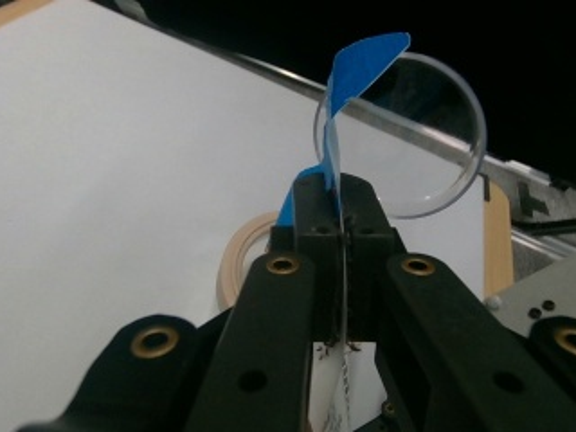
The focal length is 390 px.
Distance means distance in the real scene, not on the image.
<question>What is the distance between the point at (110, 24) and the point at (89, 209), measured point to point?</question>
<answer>Approximately 25 cm.</answer>
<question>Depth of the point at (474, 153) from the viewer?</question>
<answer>I'd say 17 cm.</answer>
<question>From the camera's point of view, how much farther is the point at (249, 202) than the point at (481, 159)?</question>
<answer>16 cm more distance.</answer>
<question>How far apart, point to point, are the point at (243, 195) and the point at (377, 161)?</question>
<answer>Approximately 16 cm.</answer>
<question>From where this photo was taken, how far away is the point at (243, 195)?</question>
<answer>Around 33 cm.</answer>
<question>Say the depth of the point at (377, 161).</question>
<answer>That's 20 cm.</answer>
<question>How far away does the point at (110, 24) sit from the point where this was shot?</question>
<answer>42 cm.</answer>
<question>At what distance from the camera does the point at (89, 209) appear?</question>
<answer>About 29 cm from the camera.</answer>
